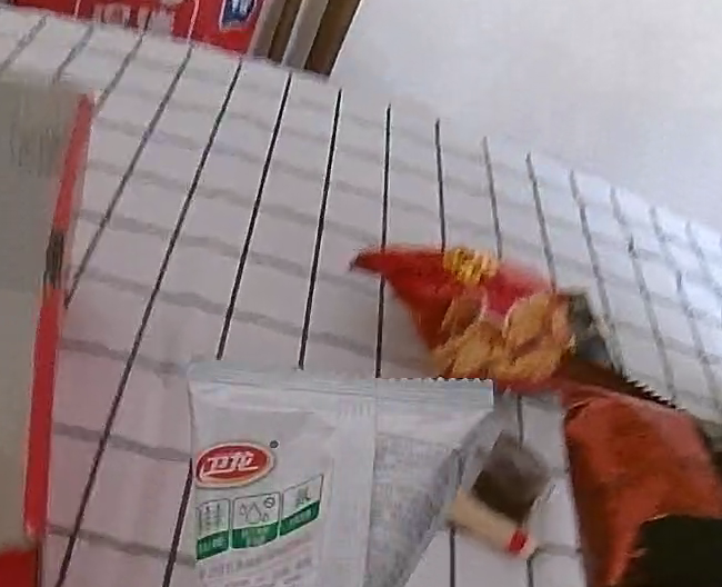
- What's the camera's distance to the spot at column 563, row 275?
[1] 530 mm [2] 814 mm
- [1]
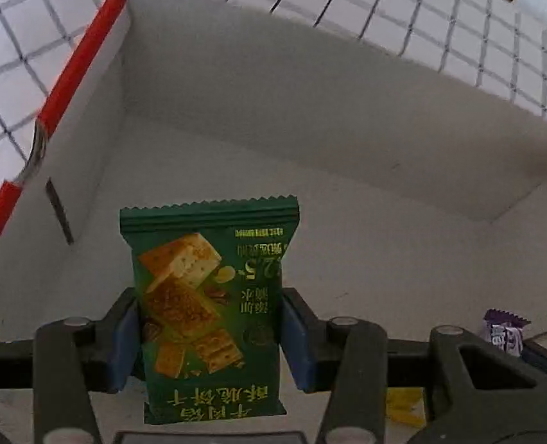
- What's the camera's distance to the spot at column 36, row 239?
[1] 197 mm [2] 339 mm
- [1]
